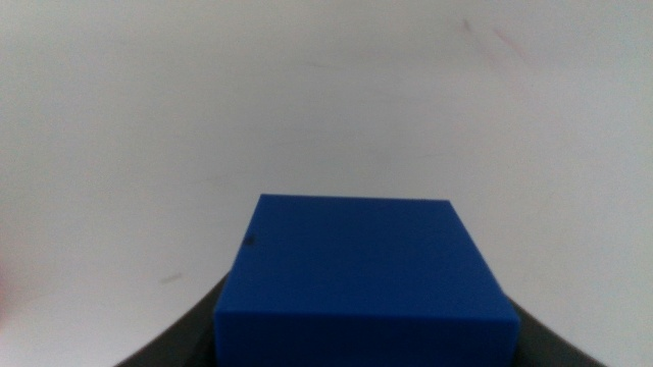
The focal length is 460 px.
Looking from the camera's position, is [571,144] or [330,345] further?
[571,144]

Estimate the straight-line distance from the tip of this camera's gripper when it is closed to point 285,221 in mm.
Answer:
28

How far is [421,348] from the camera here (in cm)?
8.7

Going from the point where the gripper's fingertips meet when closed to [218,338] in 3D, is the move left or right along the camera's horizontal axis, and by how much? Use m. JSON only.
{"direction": "left", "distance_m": 0.027}

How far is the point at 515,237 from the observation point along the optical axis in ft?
0.821

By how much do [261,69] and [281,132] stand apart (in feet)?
0.110

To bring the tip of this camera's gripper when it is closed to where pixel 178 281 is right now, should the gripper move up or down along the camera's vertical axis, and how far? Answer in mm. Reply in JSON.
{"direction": "down", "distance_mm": 25}

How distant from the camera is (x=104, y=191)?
25.6cm

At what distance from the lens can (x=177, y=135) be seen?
249 millimetres

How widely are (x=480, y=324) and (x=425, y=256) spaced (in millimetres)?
22

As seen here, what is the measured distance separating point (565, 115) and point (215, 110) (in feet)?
0.595

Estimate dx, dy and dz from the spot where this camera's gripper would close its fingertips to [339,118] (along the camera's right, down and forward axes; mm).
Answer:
(0, -65, 124)

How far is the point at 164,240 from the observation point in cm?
26.0

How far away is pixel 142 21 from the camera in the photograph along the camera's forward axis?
0.238m

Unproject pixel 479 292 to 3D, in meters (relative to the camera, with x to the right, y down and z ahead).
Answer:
(0.034, 0.024, 0.103)

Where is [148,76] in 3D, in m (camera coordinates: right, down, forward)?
(-0.094, -0.055, 0.244)

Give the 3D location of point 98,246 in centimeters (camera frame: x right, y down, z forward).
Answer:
(-12.9, 3.6, 26.2)

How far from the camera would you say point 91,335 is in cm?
27.2

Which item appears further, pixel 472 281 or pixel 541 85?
pixel 541 85

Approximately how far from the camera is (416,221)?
12.6 centimetres

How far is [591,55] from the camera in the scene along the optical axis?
0.231m

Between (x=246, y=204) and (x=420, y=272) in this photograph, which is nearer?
(x=420, y=272)

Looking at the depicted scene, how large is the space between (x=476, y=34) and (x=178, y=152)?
0.167 meters

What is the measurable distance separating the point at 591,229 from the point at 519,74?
0.091m
